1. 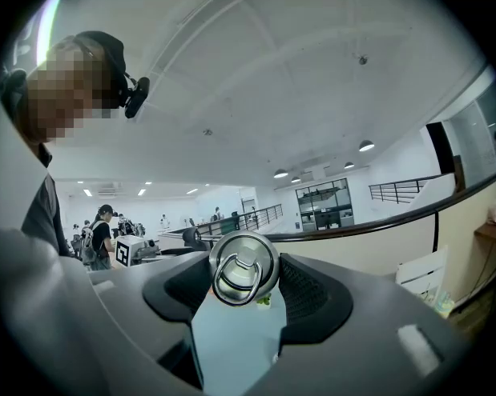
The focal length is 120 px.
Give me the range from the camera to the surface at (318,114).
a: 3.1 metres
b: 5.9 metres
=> a
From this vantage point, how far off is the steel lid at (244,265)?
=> 0.1 metres
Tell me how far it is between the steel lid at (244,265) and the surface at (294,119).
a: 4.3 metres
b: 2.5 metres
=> a
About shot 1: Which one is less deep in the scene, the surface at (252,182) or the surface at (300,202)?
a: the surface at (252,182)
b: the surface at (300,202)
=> a
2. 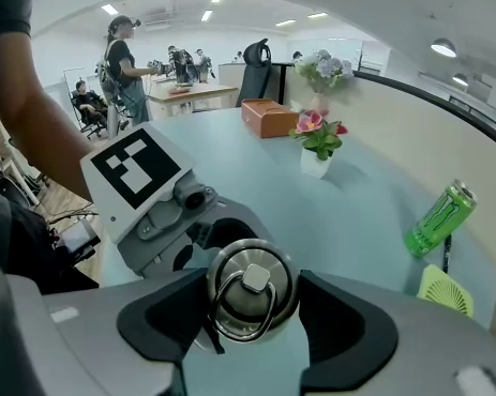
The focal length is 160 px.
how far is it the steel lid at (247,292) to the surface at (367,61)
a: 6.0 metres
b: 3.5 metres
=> a
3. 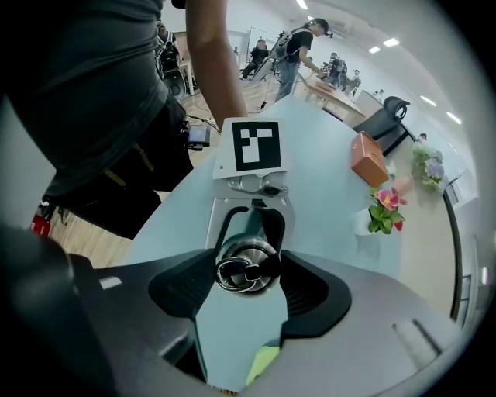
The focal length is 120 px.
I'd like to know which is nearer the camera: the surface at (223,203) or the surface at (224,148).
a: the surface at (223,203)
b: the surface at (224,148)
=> b
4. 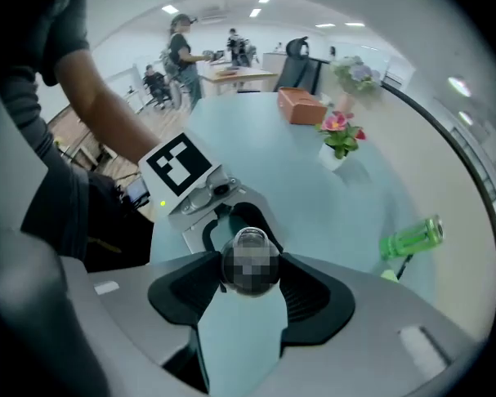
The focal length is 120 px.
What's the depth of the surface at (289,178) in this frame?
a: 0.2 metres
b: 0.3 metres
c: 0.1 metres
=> b
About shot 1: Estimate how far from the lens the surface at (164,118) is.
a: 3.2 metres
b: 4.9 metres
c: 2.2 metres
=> c
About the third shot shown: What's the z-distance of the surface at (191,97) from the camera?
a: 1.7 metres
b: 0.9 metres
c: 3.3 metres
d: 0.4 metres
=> a
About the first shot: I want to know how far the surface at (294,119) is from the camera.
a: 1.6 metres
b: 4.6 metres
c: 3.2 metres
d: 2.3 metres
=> c
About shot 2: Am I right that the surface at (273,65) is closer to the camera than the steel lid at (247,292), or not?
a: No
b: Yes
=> a
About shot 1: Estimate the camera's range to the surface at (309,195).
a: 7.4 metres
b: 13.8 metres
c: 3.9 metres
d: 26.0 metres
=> a
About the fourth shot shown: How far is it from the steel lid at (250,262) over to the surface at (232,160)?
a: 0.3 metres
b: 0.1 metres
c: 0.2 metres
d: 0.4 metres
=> a
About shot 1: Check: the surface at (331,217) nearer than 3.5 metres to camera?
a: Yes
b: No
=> b
